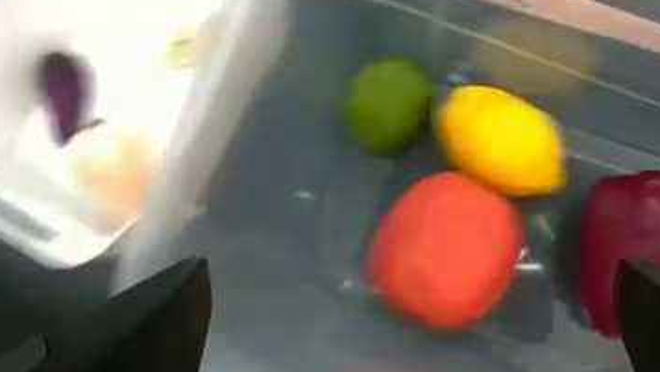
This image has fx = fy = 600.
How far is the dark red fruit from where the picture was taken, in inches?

11.0 inches.

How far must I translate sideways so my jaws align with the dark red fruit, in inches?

Right: 4.6 inches.

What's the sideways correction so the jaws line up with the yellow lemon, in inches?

Right: 2.2 inches.

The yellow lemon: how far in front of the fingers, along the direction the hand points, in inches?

7.6 inches.

